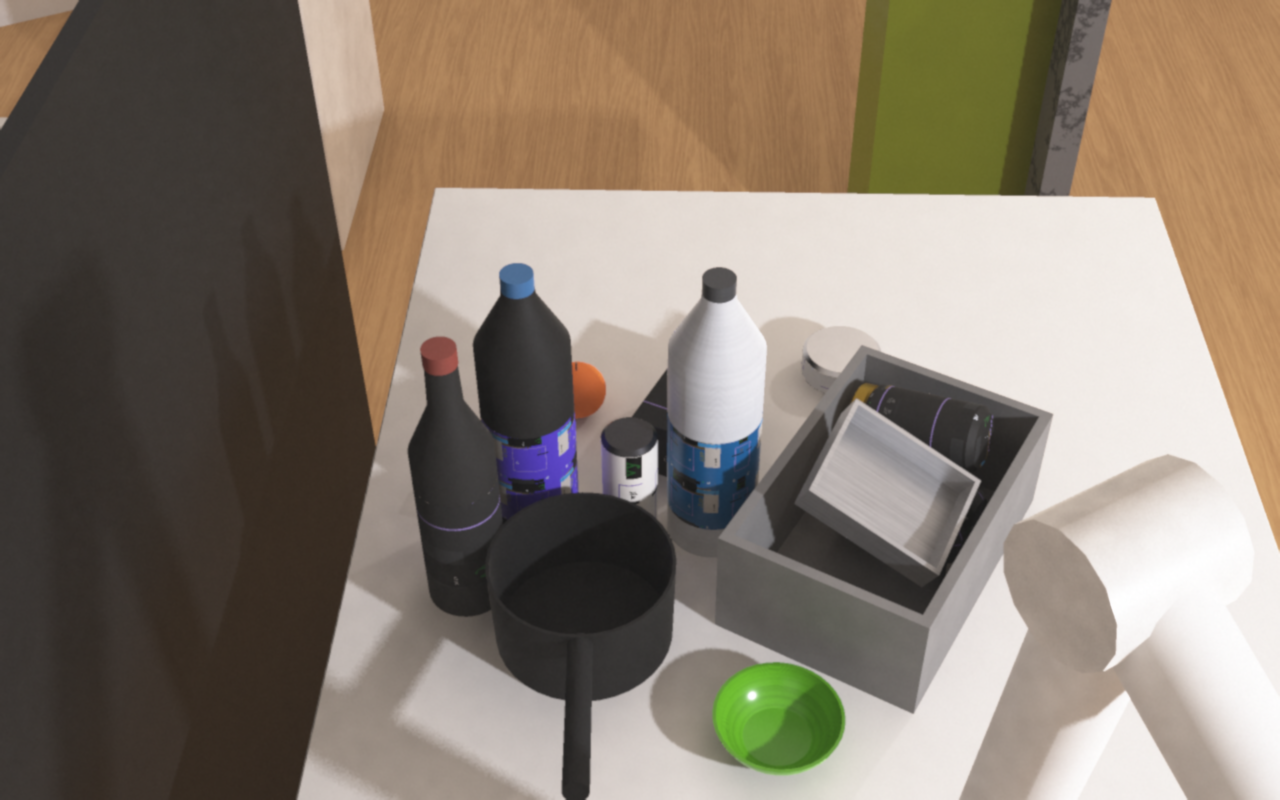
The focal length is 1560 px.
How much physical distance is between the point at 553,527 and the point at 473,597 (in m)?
0.099

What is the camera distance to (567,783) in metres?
1.183

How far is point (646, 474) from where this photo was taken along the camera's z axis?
1453 mm

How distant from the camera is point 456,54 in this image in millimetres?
3526

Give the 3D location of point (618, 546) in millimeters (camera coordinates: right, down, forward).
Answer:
(-20, 139, 1480)

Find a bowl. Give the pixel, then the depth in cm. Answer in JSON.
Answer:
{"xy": [778, 718], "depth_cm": 136.9}

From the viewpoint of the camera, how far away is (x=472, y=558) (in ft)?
4.618

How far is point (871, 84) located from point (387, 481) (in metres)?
1.410

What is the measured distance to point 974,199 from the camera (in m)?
1.940

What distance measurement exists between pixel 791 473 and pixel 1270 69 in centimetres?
248.3

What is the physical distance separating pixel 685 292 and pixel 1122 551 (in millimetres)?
1164

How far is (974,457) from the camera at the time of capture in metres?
1.454

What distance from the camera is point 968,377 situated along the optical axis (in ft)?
5.574

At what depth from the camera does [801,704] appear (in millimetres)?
1373

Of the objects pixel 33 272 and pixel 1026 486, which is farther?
pixel 1026 486

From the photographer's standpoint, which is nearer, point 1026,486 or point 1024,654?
point 1024,654

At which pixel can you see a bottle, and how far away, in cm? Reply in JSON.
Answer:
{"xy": [527, 393], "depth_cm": 137.5}

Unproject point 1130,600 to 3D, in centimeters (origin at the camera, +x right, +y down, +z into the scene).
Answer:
(21.1, 8.6, 66.9)

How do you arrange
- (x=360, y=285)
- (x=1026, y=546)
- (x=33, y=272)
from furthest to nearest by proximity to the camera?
(x=360, y=285), (x=33, y=272), (x=1026, y=546)
